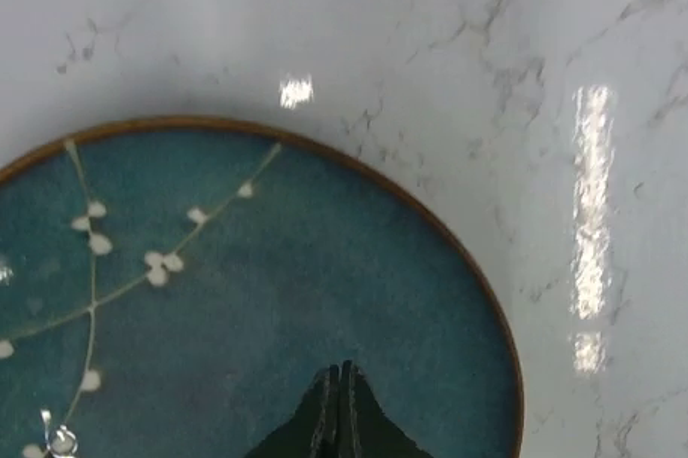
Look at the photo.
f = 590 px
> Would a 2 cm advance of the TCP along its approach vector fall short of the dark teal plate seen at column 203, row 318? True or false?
true
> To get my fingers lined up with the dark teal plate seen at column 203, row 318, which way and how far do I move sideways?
5.0 cm left
